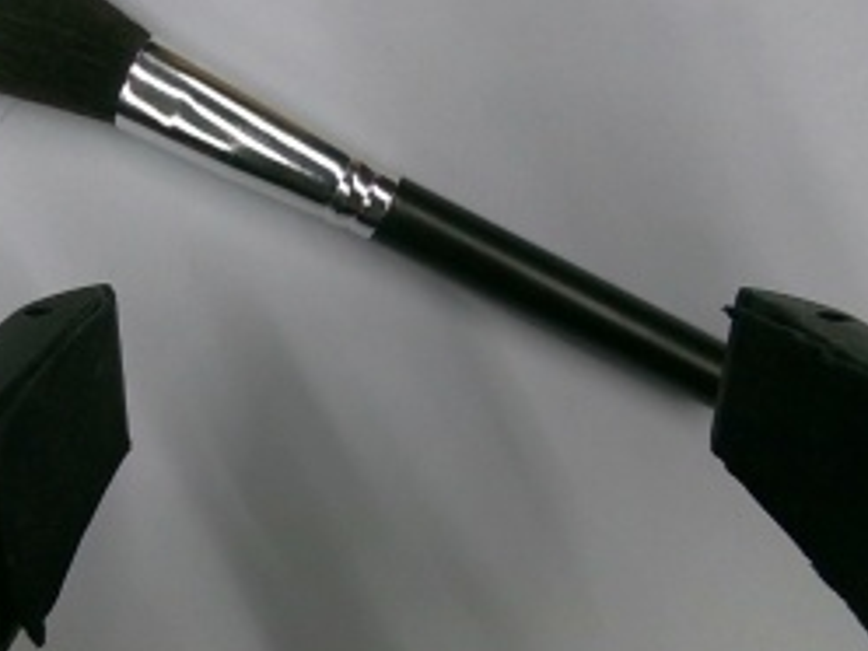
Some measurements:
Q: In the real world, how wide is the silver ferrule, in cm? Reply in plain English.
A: Close to 1.1 centimeters.
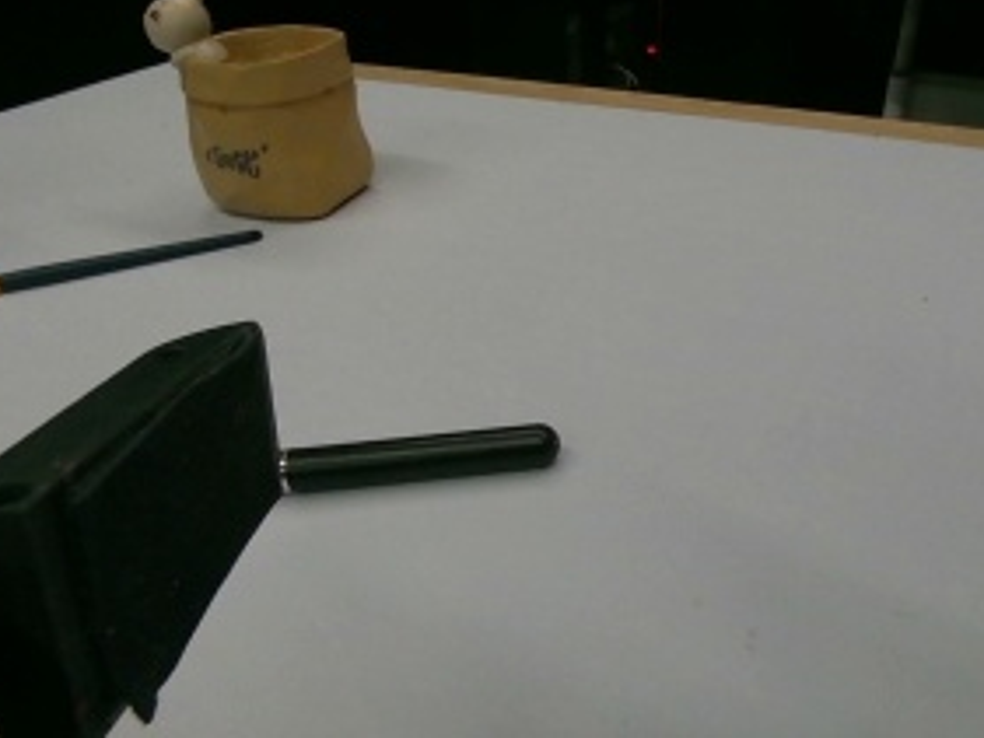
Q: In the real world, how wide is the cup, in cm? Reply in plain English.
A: Close to 7.9 centimeters.
